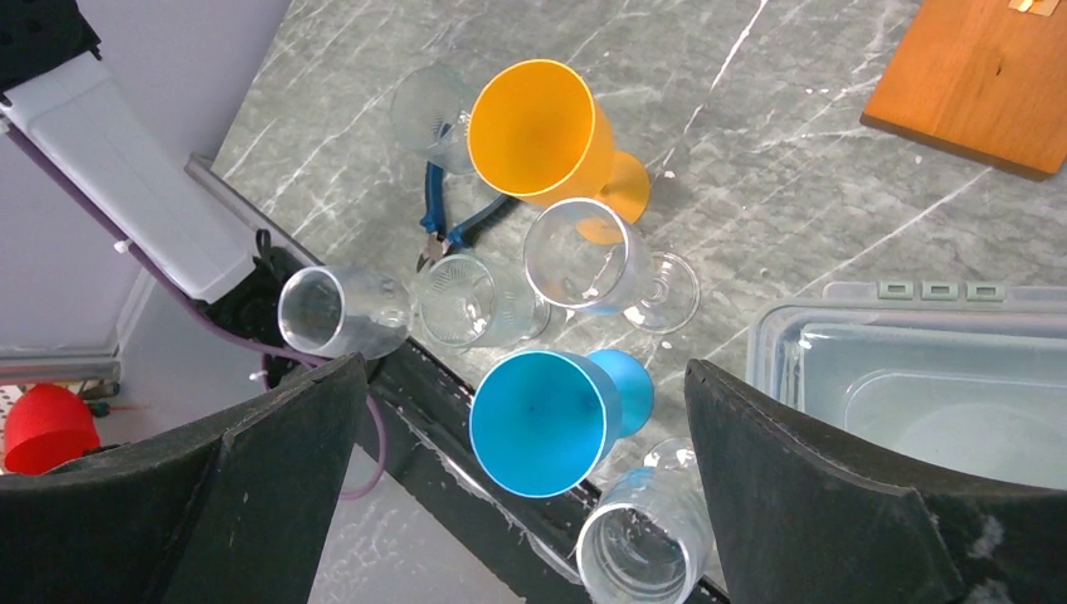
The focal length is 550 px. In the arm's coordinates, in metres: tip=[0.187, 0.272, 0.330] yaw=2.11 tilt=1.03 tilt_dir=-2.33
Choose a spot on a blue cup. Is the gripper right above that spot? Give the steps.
Blue cup: at (561, 402)
Where the gripper would land: (701, 361)
Offset right in the image ≈ -0.087 m
Offset up in the image ≈ -0.029 m
Image right, in the arm's axes = (cos(yaw), sin(yaw)) = (cos(2.11), sin(2.11)) = (-0.513, 0.858)
Image up, in the arm's axes = (-sin(yaw), cos(yaw)) = (-0.858, -0.513)
Move = offset right × image right + offset up × image up = -0.087 × (-0.513, 0.858) + (-0.029) × (-0.858, -0.513) = (0.070, -0.060) m
Target = tip + move = (0.187, 0.272) + (0.070, -0.060) = (0.257, 0.212) m
Distance to move = √(0.070² + (-0.060)²) = 0.092 m
Lined up (within 0.02 m)? 0.092 ≥ 0.02, so no
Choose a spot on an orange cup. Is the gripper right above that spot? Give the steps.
Orange cup: at (546, 157)
Where the gripper would land: (701, 361)
Offset right in the image ≈ -0.091 m
Offset up in the image ≈ 0.148 m
Image right, in the arm's axes = (cos(yaw), sin(yaw)) = (cos(2.11), sin(2.11)) = (-0.513, 0.858)
Image up, in the arm's axes = (-sin(yaw), cos(yaw)) = (-0.858, -0.513)
Move = offset right × image right + offset up × image up = -0.091 × (-0.513, 0.858) + 0.148 × (-0.858, -0.513) = (-0.080, -0.154) m
Target = tip + move = (0.187, 0.272) + (-0.080, -0.154) = (0.107, 0.118) m
Distance to move = √((-0.080)² + (-0.154)²) = 0.174 m
Lined up (within 0.02 m)? 0.174 ≥ 0.02, so no
